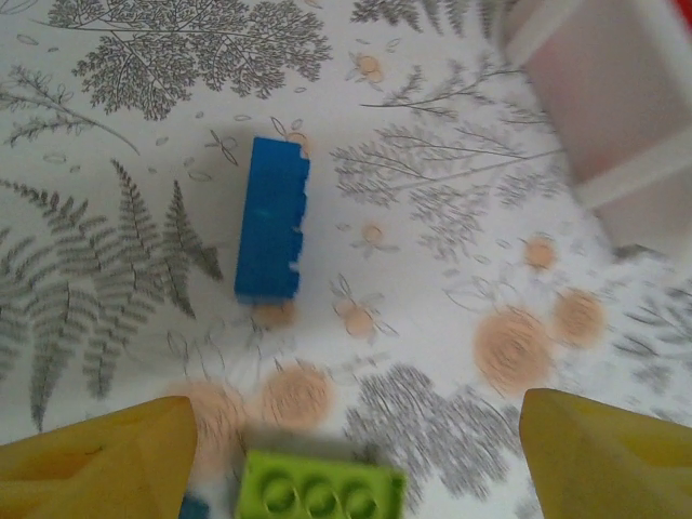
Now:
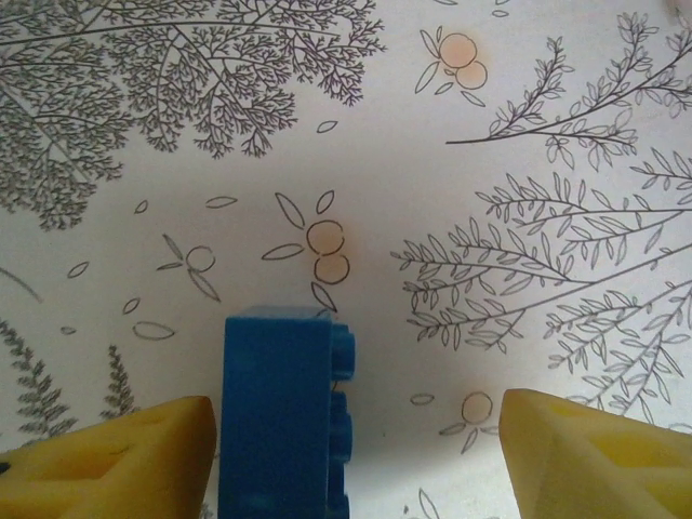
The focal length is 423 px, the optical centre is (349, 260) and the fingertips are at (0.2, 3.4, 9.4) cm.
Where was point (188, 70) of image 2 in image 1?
[230, 55]
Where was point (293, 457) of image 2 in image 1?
[280, 196]
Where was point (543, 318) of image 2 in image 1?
[408, 194]
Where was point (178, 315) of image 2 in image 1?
[214, 170]
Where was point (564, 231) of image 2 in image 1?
[420, 154]
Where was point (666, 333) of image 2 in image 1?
[473, 209]
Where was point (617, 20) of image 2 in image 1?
[448, 61]
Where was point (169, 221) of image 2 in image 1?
[214, 123]
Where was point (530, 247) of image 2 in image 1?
[402, 159]
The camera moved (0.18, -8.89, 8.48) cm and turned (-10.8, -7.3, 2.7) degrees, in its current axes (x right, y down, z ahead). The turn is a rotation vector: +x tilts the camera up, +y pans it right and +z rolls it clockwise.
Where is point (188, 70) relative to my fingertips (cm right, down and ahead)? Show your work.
In image 1: (230, 55)
Lens distortion: small
Without the rotation = (230, 55) rotated by (10.8, 7.3, -2.7) degrees = (264, -41)
Shift in y = -41 - 70 = -111 px
Pixels from centre = -41 - 260 = -301 px
Depth = (focal length · move down - pixels from centre · move ahead) / shift = (423 · (-8.89) - (-301) · 8.48) / (-111) = (-3760.47 - (-2552.48)) / (-111) = -1207.99 / (-111) = 10.9 cm
Right of the camera = (x - centre x) · depth / focal length = (188 - 349) · 10.9 / 423 = -4.1 cm
Down from the camera = (y - centre y) · depth / focal length = (70 - 260) · 10.9 / 423 = -4.9 cm
Offset = (right, down, depth) - fingertips = (-4.1, -4.9, 10.9) - (0.2, 3.4, 9.4) = (-4.3, -8.3, 1.5) cm
Would the fingertips close on that exact spot? no
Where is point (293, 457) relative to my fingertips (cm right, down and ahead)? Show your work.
In image 1: (280, 196)
Lens distortion: small
Without the rotation = (280, 196) rotated by (10.8, 7.3, -2.7) degrees = (328, 115)
Shift in y = 115 - 457 = -342 px
Pixels from centre = 115 - 260 = -145 px
Depth = (focal length · move down - pixels from centre · move ahead) / shift = (423 · (-8.89) - (-145) · 8.48) / (-342) = (-3760.47 - (-1229.6)) / (-342) = -2530.87 / (-342) = 7.4 cm
Right of the camera = (x - centre x) · depth / focal length = (293 - 349) · 7.4 / 423 = -1.0 cm
Down from the camera = (y - centre y) · depth / focal length = (457 - 260) · 7.4 / 423 = 3.4 cm
Offset = (right, down, depth) - fingertips = (-1.0, 3.4, 7.4) - (0.2, 3.4, 9.4) = (-1.2, 0.0, -2.0) cm
Would the fingertips close on that exact spot? yes
